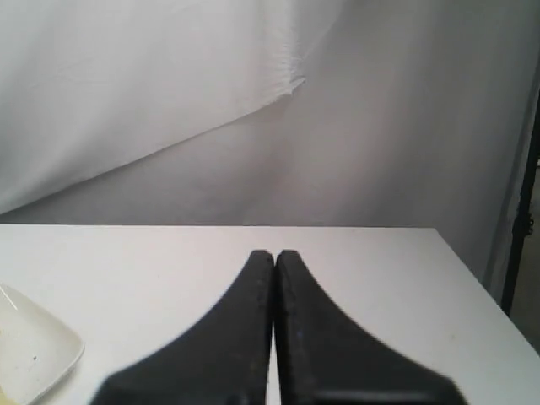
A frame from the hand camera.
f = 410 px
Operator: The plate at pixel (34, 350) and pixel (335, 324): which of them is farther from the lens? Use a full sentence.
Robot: Depth comparison of the plate at pixel (34, 350) and pixel (335, 324): the farther is the plate at pixel (34, 350).
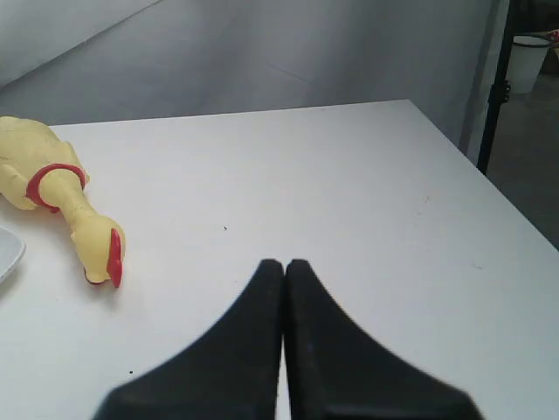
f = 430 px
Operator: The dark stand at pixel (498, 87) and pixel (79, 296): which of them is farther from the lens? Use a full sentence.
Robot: Depth comparison of the dark stand at pixel (498, 87) and pixel (79, 296): the farther is the dark stand at pixel (498, 87).
